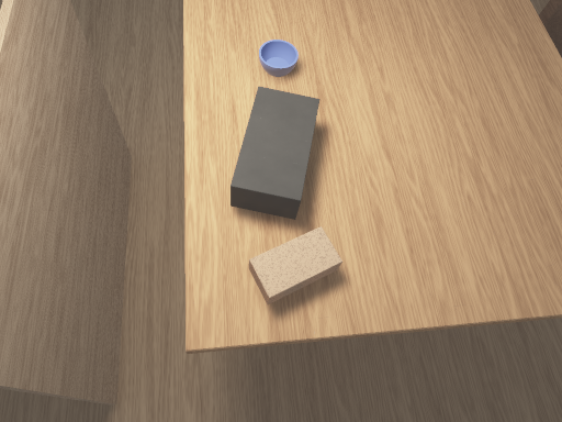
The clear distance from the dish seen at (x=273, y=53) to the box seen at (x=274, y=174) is 97 mm.
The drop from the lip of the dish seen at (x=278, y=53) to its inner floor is 37 mm.
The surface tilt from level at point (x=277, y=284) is 0 deg.
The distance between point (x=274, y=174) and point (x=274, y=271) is 176 mm.
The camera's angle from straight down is 27 deg.
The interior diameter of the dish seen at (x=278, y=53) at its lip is 80 mm.
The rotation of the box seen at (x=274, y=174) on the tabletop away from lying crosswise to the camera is 79 deg.
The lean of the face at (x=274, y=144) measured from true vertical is 90 deg.
